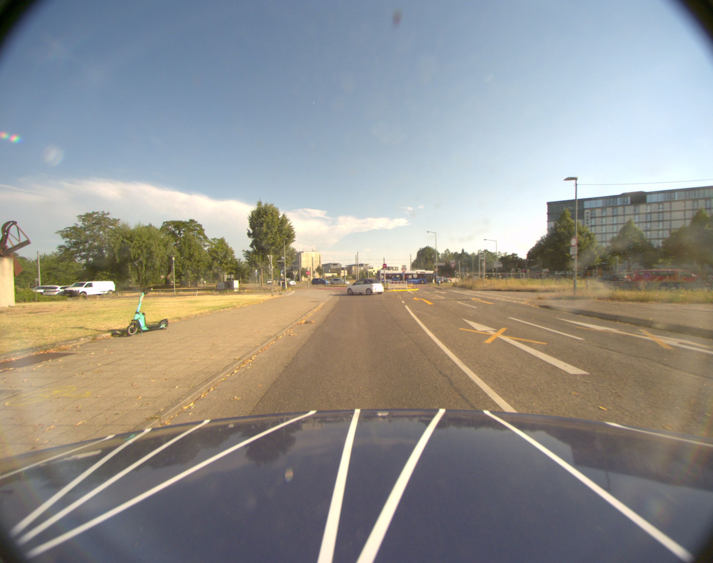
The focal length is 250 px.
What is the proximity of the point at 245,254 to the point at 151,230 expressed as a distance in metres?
21.0

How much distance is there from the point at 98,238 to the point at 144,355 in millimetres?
52731

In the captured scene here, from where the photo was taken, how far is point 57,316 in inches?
394

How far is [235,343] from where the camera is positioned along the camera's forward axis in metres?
6.44

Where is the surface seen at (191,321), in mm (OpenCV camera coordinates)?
(-6301, 1388, 9452)

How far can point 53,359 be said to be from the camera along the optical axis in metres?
5.09

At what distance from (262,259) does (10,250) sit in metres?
20.9

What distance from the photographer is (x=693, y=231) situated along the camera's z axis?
147 feet

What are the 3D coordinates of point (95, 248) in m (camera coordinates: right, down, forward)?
(-41.46, -5.70, 39.50)

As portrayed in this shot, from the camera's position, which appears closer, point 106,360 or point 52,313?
point 106,360

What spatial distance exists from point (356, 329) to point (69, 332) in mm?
8145

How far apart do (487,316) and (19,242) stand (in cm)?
2226

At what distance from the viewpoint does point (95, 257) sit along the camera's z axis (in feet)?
130

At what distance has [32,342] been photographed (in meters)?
5.95

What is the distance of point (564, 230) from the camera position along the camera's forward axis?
49.2 m

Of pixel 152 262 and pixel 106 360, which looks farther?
pixel 152 262

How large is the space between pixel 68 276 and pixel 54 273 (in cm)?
306

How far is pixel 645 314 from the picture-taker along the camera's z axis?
28.8 feet

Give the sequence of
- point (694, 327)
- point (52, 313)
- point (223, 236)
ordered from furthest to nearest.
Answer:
point (223, 236) > point (52, 313) > point (694, 327)

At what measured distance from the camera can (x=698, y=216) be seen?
148 feet

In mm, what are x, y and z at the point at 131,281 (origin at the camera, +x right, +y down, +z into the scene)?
(-37062, -546, 41056)

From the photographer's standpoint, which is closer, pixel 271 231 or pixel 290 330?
pixel 290 330

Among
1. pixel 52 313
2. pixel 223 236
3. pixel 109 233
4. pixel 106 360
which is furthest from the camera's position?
pixel 223 236
